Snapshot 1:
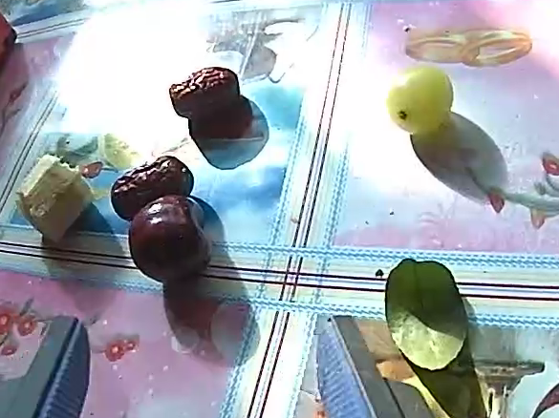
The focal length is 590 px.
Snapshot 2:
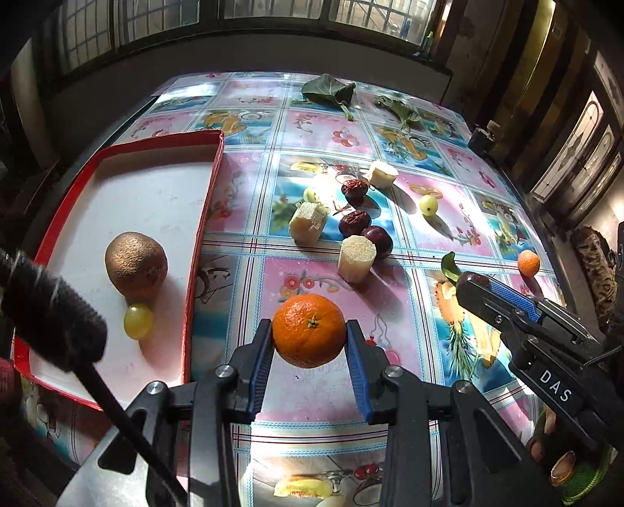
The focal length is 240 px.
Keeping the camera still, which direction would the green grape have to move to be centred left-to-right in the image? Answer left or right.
Right.
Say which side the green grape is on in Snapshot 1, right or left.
Right.
